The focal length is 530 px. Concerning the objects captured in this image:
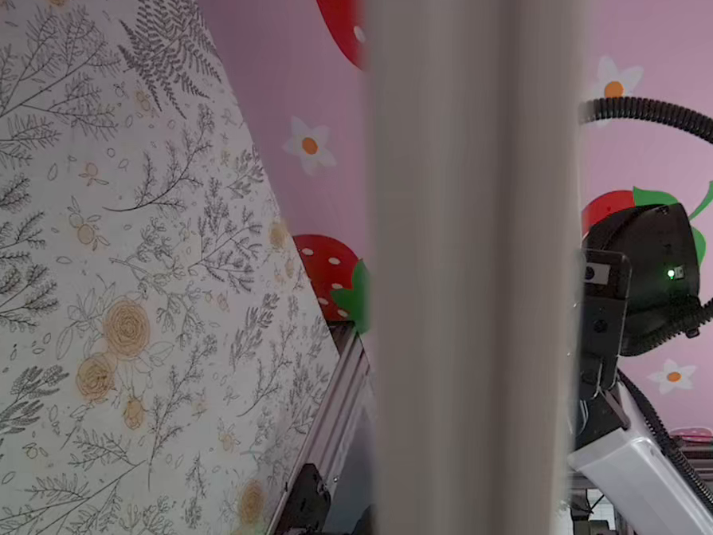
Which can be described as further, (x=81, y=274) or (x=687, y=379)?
(x=687, y=379)

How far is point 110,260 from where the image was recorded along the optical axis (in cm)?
41.0

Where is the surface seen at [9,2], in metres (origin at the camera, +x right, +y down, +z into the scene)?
(-0.192, -0.141, 0.371)

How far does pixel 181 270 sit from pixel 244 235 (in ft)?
0.312

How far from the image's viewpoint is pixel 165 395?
1.442 ft

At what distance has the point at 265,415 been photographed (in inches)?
21.85

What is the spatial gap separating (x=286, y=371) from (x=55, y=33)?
335mm

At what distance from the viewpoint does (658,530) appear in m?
0.346

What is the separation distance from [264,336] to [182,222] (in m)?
0.141

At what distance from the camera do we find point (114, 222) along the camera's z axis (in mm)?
416

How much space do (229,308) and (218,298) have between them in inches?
0.69

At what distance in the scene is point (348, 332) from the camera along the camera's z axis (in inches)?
30.08

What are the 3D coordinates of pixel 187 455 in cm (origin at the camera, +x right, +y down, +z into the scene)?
(-12.7, 14.1, 45.3)

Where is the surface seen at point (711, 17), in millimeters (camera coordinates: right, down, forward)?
(333, -221, 458)

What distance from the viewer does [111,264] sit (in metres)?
0.410

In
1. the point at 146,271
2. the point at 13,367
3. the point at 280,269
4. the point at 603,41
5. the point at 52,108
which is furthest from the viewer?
the point at 280,269

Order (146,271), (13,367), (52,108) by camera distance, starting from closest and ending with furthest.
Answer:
(13,367) → (52,108) → (146,271)

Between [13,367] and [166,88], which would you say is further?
[166,88]

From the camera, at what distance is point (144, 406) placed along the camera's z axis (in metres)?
0.420

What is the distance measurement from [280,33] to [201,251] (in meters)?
0.242

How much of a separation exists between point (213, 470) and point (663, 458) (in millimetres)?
361

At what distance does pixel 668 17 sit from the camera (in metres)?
0.473
